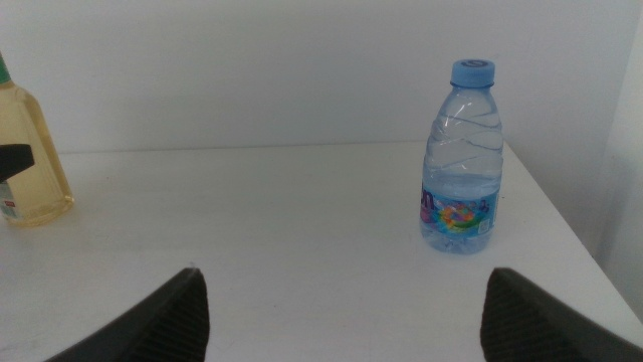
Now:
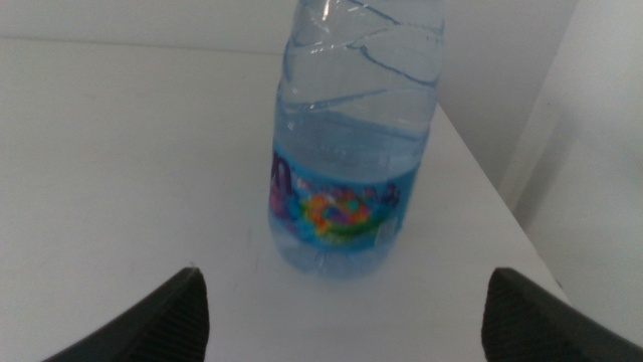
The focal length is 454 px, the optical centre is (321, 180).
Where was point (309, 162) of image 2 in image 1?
[442, 191]
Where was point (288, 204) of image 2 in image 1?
[432, 214]
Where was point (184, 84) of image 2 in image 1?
[354, 165]
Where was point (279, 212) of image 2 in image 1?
[427, 220]
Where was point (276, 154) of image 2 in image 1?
[425, 190]
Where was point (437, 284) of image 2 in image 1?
[518, 260]
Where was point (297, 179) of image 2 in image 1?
[437, 200]
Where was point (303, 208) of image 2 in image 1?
[440, 215]
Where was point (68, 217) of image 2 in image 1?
[319, 232]
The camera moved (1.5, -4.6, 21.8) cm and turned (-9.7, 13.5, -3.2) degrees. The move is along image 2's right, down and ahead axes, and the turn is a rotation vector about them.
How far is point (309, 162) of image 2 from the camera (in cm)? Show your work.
Match in image 1: (442, 191)
Lens distortion: small
With the camera's turn undone = (442, 191) rotated by (9.7, -13.5, 3.2) degrees = (334, 118)
Disparity in y = 118 - 162 = -44 px
Pixels from centre = 118 - 180 = -62 px
Depth = (focal length * move down - pixels from centre * move ahead) / disparity = (454 * (-4.6) - (-62) * 21.8) / (-44) = (-2088.4 - (-1351.6)) / (-44) = -736.8 / (-44) = 16.7 cm
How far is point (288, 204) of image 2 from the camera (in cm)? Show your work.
Match in image 1: (432, 214)
Lens distortion: small
With the camera's turn undone = (432, 214) rotated by (9.7, -13.5, 3.2) degrees = (323, 140)
Disparity in y = 140 - 204 = -64 px
Pixels from centre = 140 - 180 = -40 px
Depth = (focal length * move down - pixels from centre * move ahead) / disparity = (454 * (-4.6) - (-40) * 21.8) / (-64) = (-2088.4 - (-872)) / (-64) = -1216.4 / (-64) = 19.0 cm
